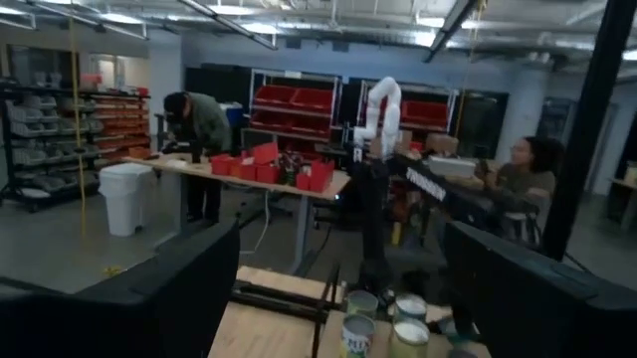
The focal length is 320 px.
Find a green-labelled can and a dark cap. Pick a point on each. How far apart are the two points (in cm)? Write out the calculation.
Green-labelled can: at (410, 332), depth ~ 59.7 cm
Dark cap: at (171, 100), depth ~ 262.9 cm
Offset in the image plane ~ 167.9 cm
Depth offset = 262.9 - 59.7 = 203.2 cm
Total distance = sqrt(offset in the image plane**2 + depth offset**2) = sqrt(167.9**2 + 203.2**2) = 263.6 cm
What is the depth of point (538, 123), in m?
4.408
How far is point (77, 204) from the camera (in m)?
3.618
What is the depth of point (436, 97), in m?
4.532
